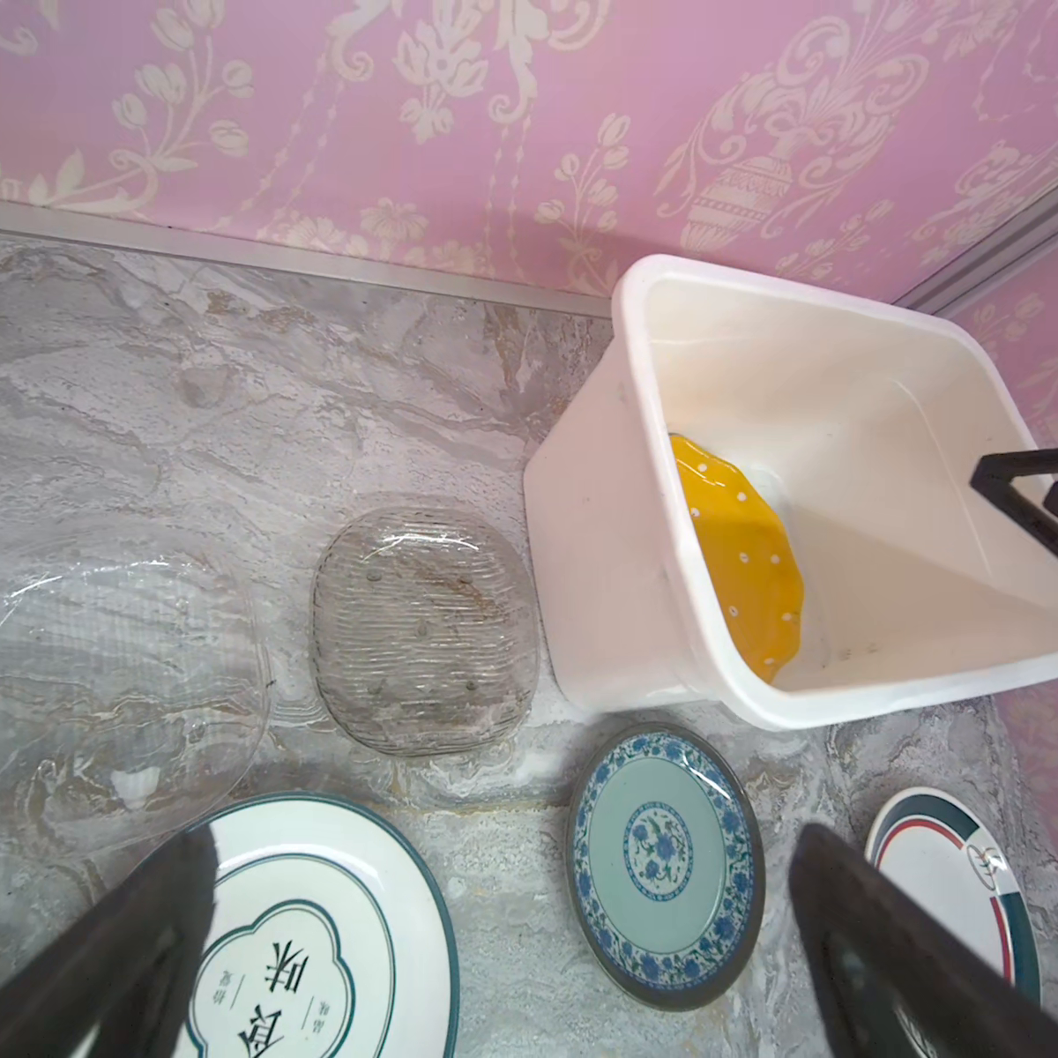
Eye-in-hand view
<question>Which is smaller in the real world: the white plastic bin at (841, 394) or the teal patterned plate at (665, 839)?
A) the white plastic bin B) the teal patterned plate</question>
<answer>B</answer>
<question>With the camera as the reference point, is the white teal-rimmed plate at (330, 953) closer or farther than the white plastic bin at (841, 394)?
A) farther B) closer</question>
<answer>B</answer>
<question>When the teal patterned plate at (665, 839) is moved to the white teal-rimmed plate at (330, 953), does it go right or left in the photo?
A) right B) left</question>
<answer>B</answer>
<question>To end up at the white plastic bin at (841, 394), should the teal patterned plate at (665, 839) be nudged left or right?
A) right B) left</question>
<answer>A</answer>
